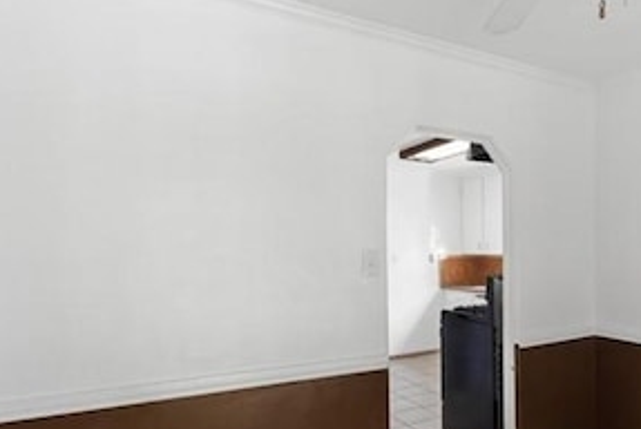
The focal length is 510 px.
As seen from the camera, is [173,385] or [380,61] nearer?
[173,385]

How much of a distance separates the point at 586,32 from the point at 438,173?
4.09 metres

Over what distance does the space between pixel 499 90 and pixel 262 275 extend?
1.57 metres

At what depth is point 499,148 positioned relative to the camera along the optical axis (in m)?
2.65

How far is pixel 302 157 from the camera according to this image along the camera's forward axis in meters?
2.28

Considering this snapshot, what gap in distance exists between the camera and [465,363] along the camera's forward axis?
3.29 m

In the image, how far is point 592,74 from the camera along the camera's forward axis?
9.08 ft

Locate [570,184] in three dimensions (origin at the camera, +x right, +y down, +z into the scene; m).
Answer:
(1.49, -0.19, 2.80)

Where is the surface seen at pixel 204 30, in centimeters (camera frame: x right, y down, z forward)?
(-38, -68, 220)

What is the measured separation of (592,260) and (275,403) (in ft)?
6.60

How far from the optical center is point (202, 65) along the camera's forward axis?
2.18m

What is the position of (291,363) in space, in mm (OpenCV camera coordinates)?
(-89, 626, 2202)

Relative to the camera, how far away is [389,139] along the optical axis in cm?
243

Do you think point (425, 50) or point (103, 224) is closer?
point (103, 224)

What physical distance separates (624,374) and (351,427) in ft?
5.35

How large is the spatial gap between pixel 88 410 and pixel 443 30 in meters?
2.06

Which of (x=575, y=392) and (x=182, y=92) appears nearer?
(x=182, y=92)

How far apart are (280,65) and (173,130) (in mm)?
500

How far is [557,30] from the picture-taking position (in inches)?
88.5

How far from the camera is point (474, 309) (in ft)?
10.8

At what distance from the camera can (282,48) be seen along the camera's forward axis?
7.49 ft
